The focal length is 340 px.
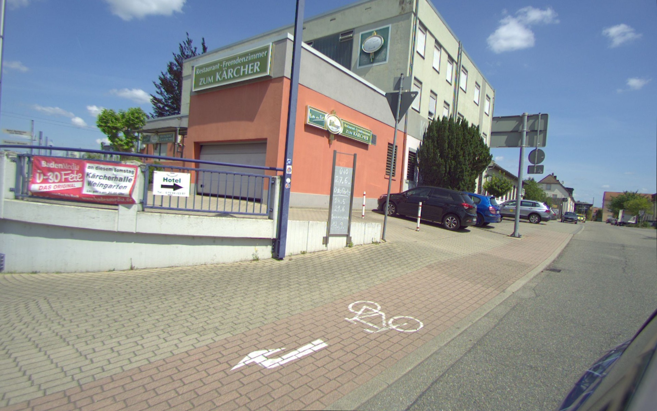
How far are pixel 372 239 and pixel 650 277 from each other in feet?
19.5

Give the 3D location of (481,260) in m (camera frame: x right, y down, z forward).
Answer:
(3.60, 1.28, 7.76)

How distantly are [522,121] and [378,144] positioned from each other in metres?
5.82

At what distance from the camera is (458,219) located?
40.9 feet

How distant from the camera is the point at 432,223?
1337cm

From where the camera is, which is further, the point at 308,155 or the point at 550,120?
the point at 550,120

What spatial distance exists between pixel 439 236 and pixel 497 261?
2.68 meters

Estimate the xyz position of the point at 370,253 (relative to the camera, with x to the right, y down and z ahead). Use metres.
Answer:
(0.97, 1.03, 7.04)

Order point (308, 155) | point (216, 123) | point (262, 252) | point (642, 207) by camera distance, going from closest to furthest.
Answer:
1. point (262, 252)
2. point (308, 155)
3. point (216, 123)
4. point (642, 207)

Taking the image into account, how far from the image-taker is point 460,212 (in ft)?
40.9

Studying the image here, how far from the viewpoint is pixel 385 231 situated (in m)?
9.57

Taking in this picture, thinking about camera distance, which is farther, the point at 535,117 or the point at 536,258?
the point at 535,117

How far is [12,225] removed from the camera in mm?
6182

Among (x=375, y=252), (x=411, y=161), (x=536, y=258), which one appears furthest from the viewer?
(x=411, y=161)

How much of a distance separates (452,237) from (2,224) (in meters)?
10.9

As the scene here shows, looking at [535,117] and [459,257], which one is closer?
[459,257]

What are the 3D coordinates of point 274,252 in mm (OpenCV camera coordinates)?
(-955, 963, 6617)

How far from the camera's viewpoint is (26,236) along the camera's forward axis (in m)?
6.06

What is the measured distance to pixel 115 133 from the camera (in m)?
24.8

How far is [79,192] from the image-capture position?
5.84 metres

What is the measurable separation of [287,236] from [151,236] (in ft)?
7.93

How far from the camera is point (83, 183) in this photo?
19.2 feet

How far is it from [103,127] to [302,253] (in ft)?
77.9
